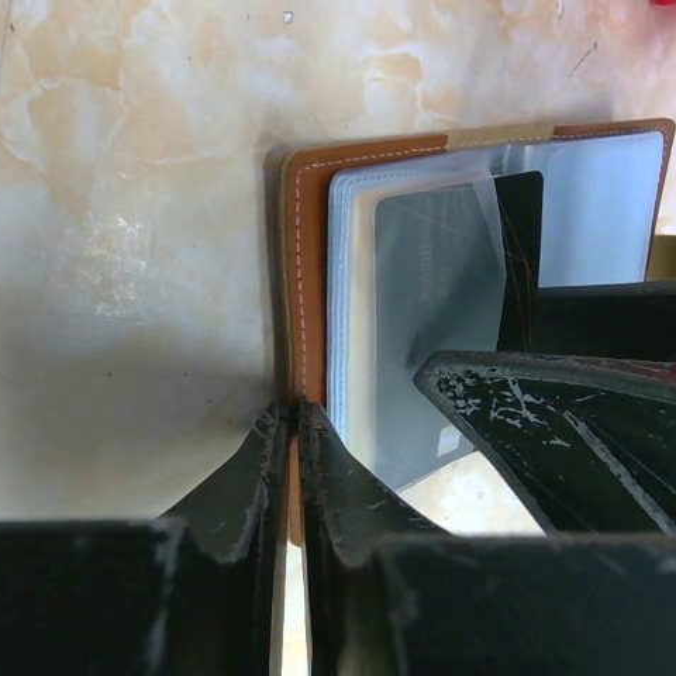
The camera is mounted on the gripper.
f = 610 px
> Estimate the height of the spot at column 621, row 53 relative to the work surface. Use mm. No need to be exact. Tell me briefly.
Its height is 0mm.
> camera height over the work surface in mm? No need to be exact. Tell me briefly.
It's 111mm up.
